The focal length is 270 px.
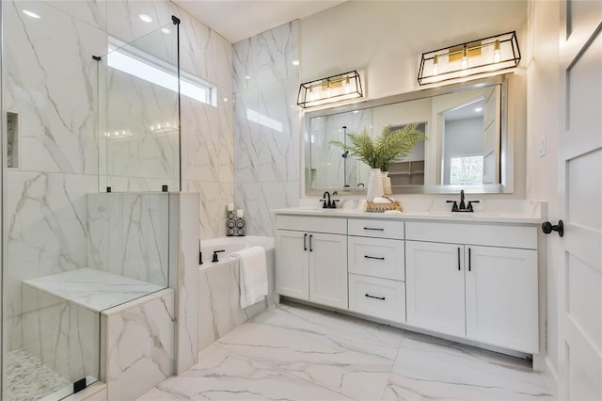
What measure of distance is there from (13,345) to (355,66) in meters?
3.14

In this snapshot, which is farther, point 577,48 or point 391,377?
point 391,377

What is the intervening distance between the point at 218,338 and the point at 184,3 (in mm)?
3130

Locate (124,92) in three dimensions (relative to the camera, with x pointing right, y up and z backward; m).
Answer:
(-1.45, 0.88, -2.20)

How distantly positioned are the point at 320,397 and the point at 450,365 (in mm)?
846

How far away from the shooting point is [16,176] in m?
1.73

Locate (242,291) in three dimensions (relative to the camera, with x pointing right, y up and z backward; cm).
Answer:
(-48, -74, -218)

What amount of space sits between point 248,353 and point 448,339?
1.39m

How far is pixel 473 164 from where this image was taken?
7.05 ft

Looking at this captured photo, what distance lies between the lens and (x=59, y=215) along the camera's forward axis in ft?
6.46

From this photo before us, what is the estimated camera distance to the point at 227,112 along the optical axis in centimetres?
329

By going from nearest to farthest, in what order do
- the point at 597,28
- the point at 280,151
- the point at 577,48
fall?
the point at 597,28
the point at 577,48
the point at 280,151

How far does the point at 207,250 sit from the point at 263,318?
0.90 m

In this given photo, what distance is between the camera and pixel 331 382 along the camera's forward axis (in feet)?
4.90

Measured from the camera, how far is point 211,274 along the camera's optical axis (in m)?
1.93

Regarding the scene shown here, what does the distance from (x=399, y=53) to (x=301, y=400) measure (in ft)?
9.04

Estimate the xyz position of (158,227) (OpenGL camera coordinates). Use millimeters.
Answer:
(-898, -169, -1691)

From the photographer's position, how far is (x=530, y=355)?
1.65 metres

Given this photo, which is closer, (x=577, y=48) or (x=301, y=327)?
(x=577, y=48)

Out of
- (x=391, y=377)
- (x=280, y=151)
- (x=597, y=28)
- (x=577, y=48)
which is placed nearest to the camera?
(x=597, y=28)

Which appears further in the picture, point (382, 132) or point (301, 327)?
point (382, 132)

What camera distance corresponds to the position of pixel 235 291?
84.4 inches

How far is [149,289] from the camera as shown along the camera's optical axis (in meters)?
1.62
